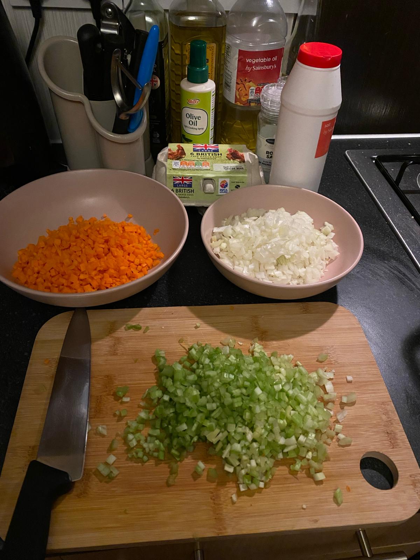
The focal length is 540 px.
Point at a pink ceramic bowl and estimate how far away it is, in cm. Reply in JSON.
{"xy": [292, 205], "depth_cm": 68.6}
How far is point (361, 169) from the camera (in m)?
0.797
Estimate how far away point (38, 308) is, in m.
0.605
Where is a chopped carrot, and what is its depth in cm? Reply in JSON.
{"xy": [86, 257], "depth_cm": 60.4}
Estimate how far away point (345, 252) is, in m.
0.640
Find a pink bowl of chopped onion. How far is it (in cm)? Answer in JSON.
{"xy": [281, 240], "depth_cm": 61.4}
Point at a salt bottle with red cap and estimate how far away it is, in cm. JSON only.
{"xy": [307, 116], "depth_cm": 61.3}
